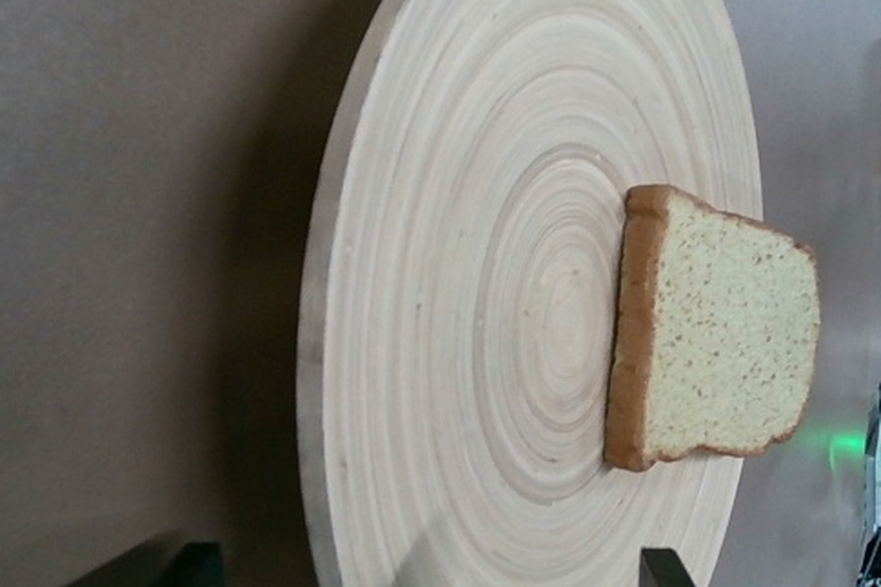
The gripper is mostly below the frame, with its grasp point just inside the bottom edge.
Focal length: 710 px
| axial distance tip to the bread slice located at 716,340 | 14.6 centimeters |
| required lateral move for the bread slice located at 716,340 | right |
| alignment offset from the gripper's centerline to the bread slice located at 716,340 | right: 11.4 centimeters, up: 3.0 centimeters |
